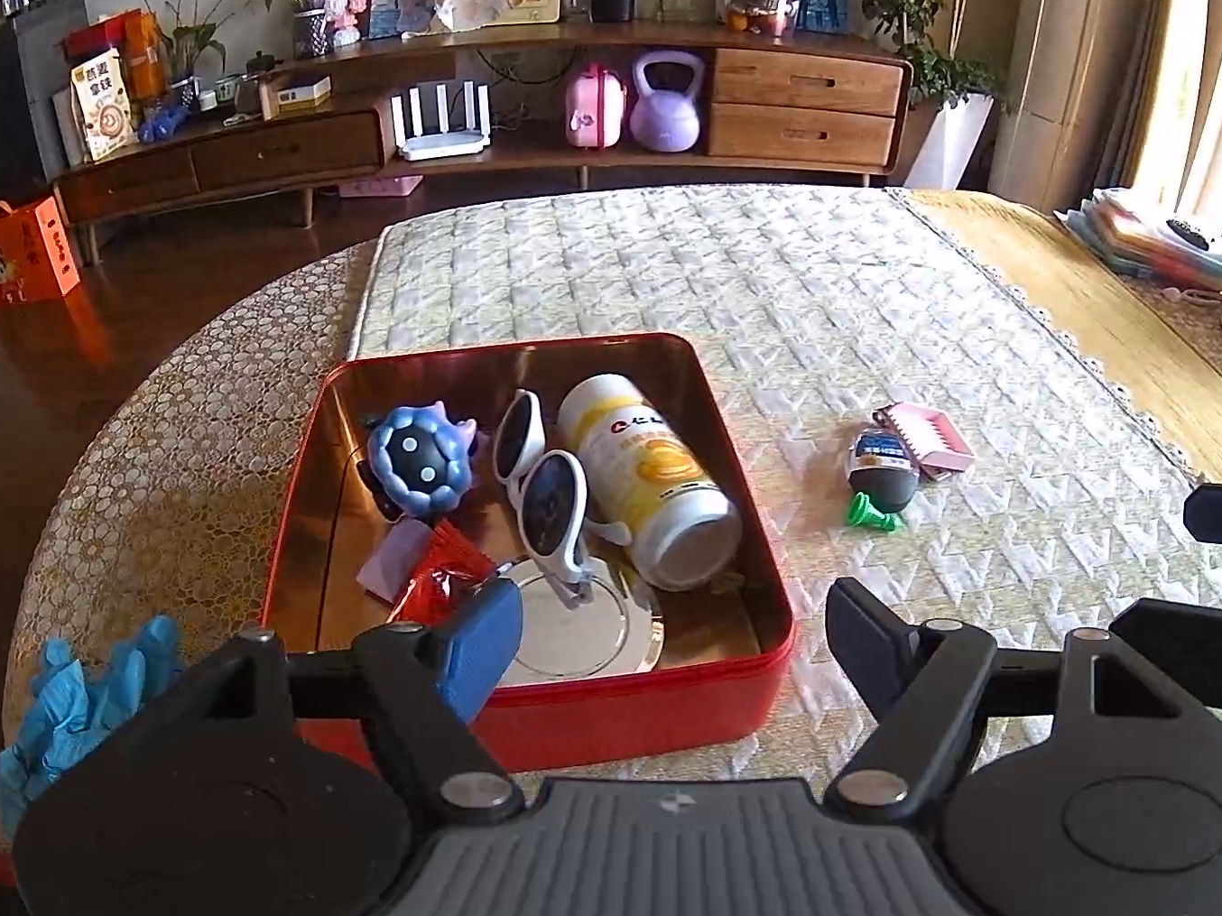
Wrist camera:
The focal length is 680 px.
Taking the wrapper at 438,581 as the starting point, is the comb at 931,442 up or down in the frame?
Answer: up
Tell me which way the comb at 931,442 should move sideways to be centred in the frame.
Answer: left
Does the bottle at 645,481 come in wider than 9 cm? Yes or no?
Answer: No
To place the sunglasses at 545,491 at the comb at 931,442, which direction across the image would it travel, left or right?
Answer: right
